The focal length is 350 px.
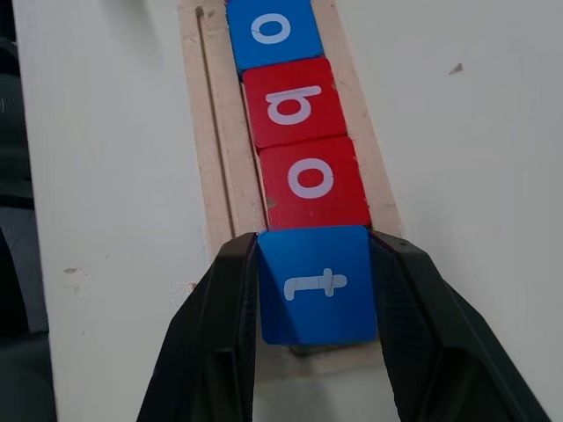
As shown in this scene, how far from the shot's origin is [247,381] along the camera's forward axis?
0.237 feet

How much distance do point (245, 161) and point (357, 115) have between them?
44 millimetres

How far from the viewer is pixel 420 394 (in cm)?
6.5

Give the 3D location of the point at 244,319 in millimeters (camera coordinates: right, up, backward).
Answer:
(-6, -21, -67)

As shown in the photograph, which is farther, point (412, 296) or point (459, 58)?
point (459, 58)

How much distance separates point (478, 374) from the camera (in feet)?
0.191

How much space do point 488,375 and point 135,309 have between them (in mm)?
111

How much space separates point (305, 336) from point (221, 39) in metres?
0.108

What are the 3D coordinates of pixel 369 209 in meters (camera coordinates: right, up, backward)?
(0.031, 0.000, -0.116)

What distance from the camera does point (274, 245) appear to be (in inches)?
3.71

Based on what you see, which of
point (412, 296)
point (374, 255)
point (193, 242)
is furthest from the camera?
point (193, 242)

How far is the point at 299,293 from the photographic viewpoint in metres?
0.092

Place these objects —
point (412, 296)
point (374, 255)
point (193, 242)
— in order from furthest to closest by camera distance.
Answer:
point (193, 242) > point (374, 255) > point (412, 296)

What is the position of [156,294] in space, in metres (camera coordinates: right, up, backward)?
(-0.044, -0.031, -0.126)

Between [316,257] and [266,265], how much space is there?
14 mm

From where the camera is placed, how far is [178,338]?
0.063 meters

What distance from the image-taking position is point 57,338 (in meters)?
0.125

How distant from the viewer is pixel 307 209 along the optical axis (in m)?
0.105

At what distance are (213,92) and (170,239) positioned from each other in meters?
0.057

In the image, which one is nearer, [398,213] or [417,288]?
[417,288]

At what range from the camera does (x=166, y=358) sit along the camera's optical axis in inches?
2.39

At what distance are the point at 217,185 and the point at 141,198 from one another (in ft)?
0.123

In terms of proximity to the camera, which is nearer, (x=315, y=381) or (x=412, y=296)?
(x=412, y=296)
